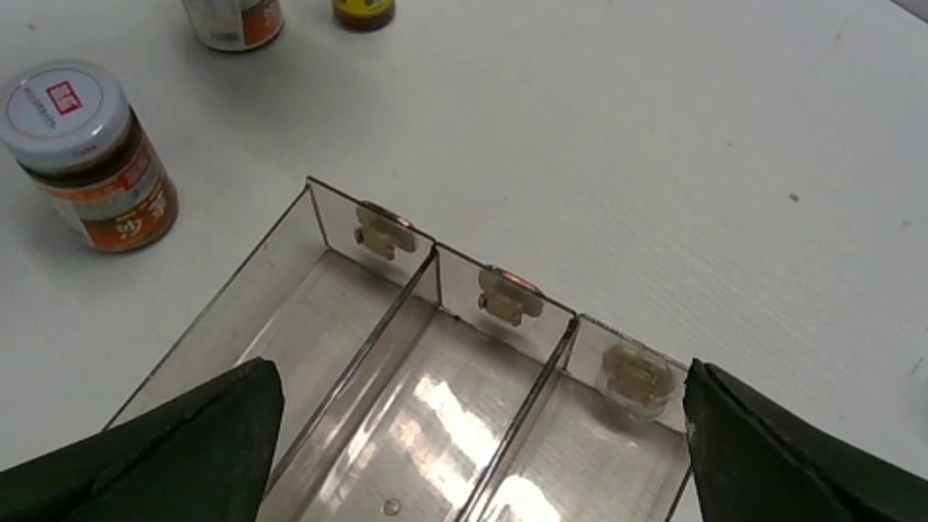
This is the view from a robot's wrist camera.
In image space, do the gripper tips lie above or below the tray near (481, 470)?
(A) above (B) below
(A)

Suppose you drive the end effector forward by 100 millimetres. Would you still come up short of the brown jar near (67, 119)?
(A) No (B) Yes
(B)

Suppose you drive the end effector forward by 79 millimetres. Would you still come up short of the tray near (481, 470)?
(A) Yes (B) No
(A)

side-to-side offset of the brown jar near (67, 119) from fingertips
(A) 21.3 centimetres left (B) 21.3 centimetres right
(A)

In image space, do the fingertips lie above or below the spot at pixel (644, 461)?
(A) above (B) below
(A)

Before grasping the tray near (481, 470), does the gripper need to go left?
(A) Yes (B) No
(A)

